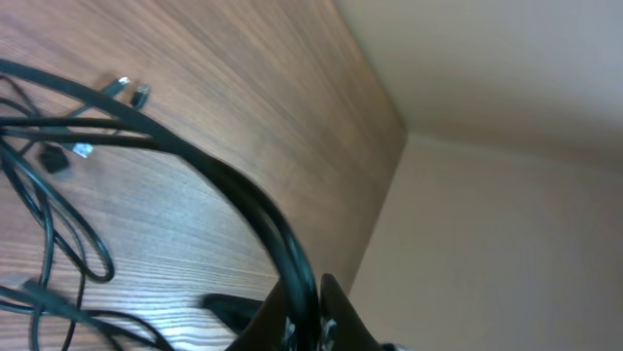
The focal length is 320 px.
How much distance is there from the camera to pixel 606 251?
0.693m

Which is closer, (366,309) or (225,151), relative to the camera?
(225,151)

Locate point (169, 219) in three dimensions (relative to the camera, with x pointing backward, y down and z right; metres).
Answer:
(-0.419, 0.057, -0.190)

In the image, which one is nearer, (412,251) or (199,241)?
(199,241)

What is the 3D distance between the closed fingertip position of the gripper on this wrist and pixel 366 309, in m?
0.906

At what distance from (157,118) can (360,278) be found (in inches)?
30.22

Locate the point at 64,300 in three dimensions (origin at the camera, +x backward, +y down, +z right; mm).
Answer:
(-341, 135, -270)

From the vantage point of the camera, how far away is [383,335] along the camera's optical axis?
0.871 m

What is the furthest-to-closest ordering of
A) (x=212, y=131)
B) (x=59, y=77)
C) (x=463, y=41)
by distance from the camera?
(x=463, y=41) > (x=212, y=131) > (x=59, y=77)

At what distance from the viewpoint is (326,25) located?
1.872 ft

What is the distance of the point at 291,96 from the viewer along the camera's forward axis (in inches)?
21.42

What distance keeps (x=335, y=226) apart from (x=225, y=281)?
1.064ft

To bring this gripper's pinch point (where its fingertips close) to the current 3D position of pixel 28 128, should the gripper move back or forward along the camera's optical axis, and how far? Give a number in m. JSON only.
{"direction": "forward", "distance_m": 0.189}

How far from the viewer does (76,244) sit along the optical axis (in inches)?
13.27

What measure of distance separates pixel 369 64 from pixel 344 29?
0.127 m

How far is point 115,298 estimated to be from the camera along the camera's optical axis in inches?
15.15

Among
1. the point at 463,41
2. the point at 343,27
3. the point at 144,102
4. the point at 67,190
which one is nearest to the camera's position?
the point at 67,190

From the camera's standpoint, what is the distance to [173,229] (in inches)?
16.78

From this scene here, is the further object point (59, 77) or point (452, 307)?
point (452, 307)

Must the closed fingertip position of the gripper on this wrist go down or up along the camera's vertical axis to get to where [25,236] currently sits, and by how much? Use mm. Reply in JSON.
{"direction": "down", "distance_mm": 24}

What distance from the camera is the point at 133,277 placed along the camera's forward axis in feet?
1.304

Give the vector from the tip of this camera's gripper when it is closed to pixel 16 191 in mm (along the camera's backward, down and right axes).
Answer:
(-193, -20, -272)

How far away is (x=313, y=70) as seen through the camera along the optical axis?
0.575 meters

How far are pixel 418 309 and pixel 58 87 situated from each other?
883 mm

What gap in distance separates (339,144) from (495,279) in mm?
523

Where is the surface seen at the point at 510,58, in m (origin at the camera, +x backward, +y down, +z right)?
(-0.549, -0.206, 0.348)

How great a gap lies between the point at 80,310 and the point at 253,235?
0.259 metres
